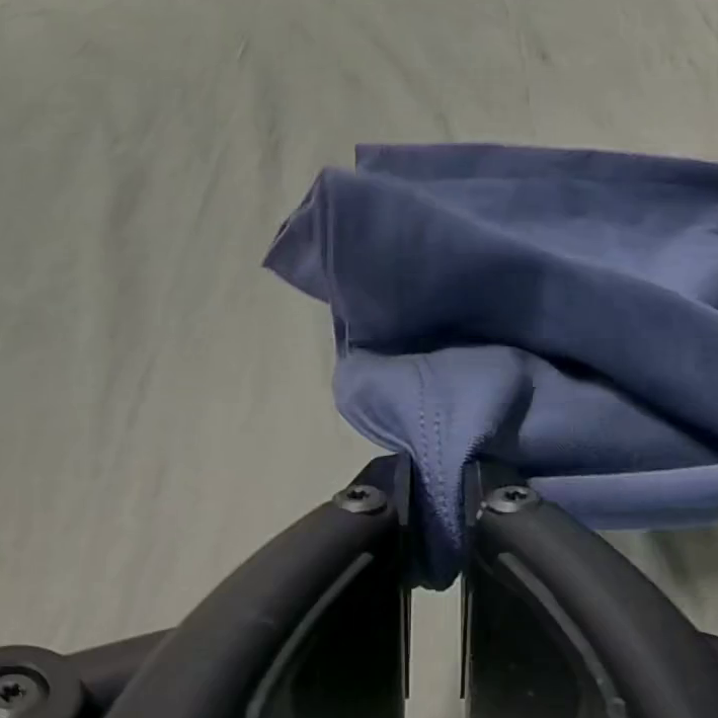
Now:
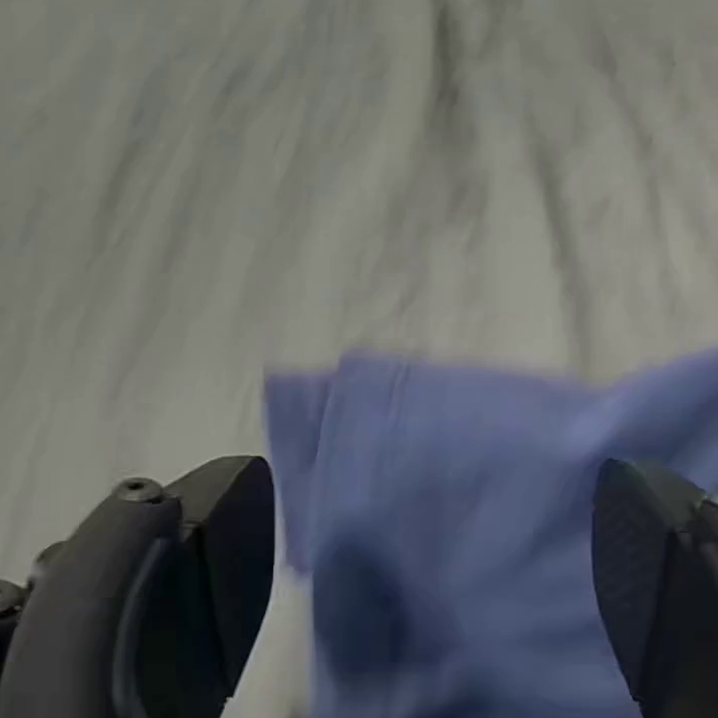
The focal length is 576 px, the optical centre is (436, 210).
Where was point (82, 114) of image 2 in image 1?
[57, 321]
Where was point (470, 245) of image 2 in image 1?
hidden
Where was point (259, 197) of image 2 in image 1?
[216, 427]
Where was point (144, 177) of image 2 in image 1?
[117, 399]
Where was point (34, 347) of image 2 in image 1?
[45, 553]
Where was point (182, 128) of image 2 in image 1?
[147, 346]
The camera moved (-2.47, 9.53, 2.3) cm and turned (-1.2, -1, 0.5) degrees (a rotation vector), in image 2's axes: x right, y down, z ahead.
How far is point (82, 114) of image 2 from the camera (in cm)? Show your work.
Match in image 1: (57, 321)
Lens distortion: too large to triangulate
Depth: about 22.7 cm
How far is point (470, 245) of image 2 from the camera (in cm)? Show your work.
Match in image 1: hidden, so can't triangulate
Depth: about 20.6 cm
